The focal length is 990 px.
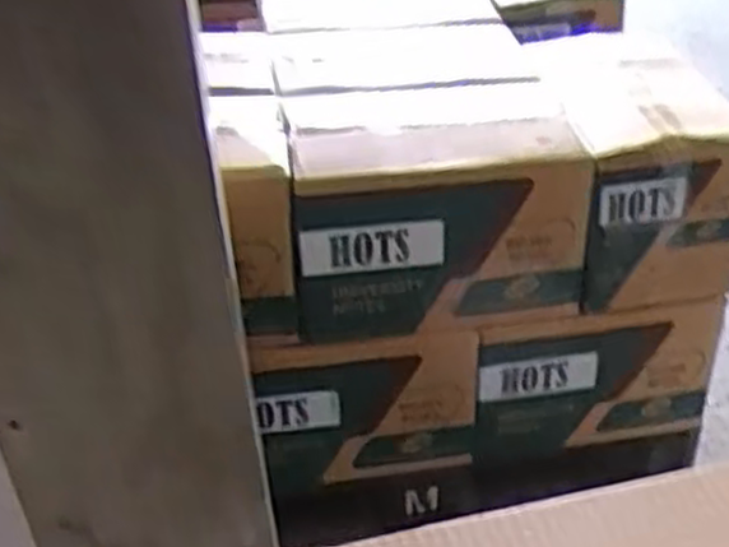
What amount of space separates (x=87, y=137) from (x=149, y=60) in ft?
0.35

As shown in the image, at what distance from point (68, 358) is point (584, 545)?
2.420ft

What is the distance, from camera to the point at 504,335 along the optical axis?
159.7cm

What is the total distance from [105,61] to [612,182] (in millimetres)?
820

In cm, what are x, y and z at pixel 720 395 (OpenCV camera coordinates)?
(74.5, 25.5, 198.3)

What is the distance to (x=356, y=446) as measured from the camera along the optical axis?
5.505 ft

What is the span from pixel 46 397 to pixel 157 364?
12.0 centimetres

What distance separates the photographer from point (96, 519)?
4.089 ft

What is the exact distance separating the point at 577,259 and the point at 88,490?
0.77 m

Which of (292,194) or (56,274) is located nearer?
(56,274)

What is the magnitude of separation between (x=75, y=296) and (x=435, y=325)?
636 mm

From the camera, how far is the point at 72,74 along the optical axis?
900 millimetres

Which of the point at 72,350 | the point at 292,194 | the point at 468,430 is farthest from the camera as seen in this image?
the point at 468,430

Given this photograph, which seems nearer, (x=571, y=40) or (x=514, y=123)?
(x=514, y=123)

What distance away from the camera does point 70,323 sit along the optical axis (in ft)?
3.57

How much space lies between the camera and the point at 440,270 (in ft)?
4.94

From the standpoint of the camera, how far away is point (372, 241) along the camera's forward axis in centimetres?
145.5

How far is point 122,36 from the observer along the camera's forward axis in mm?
865

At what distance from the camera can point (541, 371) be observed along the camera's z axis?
64.69 inches

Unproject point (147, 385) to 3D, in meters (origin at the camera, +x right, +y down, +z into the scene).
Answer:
(-0.246, 0.130, 1.166)

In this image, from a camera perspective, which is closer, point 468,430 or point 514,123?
point 514,123

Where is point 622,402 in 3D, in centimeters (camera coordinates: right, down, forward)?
(45.8, 22.8, 170.1)

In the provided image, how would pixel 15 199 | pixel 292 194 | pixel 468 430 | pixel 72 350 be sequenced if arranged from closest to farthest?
pixel 15 199 → pixel 72 350 → pixel 292 194 → pixel 468 430
